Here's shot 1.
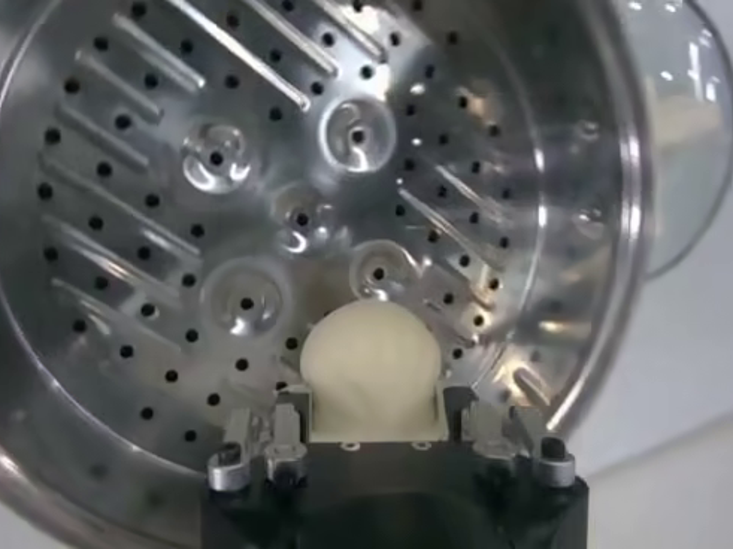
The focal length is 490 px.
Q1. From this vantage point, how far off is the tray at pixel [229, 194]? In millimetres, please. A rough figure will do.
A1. Roughly 242 millimetres

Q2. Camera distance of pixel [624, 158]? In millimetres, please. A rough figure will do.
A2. Roughly 228 millimetres

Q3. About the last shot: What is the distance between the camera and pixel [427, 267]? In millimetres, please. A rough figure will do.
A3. Roughly 275 millimetres

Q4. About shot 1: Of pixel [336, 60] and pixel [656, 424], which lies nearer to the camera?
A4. Pixel [336, 60]

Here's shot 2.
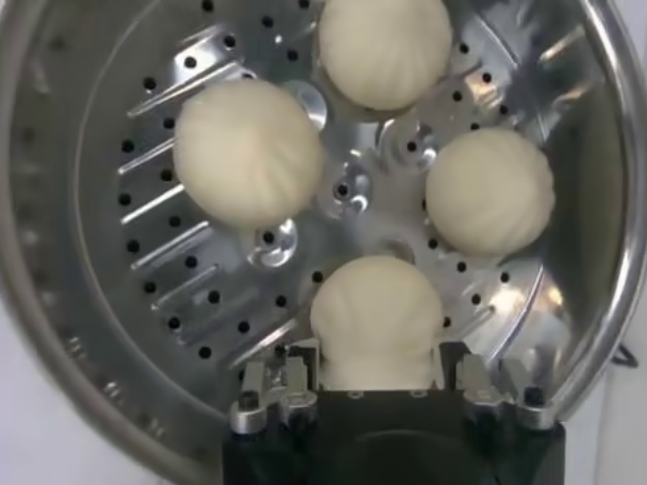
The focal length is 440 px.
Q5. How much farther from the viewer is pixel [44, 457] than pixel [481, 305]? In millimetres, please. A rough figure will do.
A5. Roughly 115 millimetres

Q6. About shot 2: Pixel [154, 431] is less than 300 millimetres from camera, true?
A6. Yes

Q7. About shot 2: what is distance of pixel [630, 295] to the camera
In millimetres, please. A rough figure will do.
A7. Roughly 194 millimetres

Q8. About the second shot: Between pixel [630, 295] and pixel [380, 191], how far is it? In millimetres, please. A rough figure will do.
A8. Roughly 138 millimetres

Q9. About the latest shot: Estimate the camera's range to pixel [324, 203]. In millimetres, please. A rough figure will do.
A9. Roughly 252 millimetres

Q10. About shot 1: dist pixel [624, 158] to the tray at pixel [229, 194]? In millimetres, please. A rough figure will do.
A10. Roughly 187 millimetres

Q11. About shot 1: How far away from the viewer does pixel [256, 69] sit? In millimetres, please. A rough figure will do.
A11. Roughly 238 millimetres

